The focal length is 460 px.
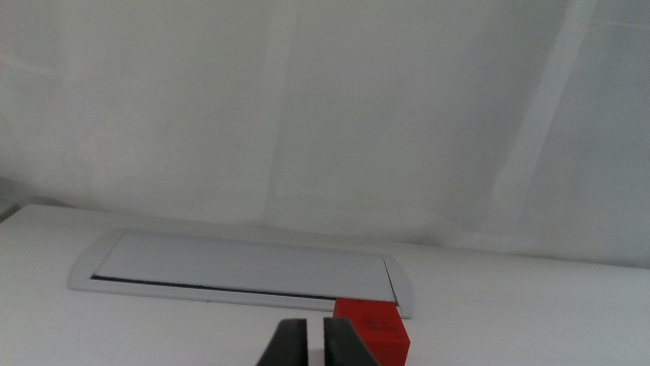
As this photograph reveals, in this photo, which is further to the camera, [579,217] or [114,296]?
[579,217]

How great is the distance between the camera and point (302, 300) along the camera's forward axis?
0.44 m

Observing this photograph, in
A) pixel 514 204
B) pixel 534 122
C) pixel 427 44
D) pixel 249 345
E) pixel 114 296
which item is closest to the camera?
pixel 249 345

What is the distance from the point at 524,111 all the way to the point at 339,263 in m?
0.27

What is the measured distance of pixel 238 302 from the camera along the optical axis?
424 mm

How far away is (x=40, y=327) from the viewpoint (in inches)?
14.30

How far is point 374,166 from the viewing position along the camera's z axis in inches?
21.56

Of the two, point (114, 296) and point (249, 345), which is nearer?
point (249, 345)

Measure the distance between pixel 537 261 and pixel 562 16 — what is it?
284 mm

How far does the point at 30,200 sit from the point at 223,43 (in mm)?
315

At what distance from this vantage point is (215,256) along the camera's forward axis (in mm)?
493

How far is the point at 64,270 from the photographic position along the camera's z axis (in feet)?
1.43

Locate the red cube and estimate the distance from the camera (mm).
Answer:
(374, 327), 339 mm

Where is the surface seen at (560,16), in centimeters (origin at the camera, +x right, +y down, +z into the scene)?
(23.8, -17.5, 47.7)

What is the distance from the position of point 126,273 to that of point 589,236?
563 millimetres

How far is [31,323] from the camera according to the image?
366 millimetres

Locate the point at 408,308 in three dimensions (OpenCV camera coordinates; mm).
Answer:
(77, 120, 451)

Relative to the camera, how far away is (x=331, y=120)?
0.52 meters
